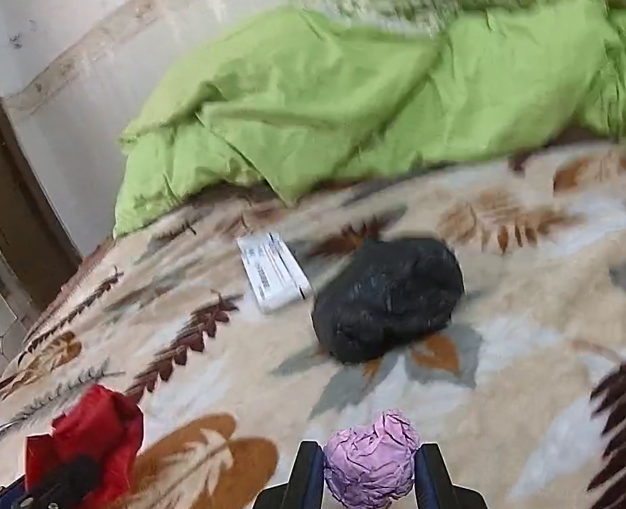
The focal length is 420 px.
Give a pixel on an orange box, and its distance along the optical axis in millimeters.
This photo doesn't show any orange box.
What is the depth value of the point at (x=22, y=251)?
Around 965 mm
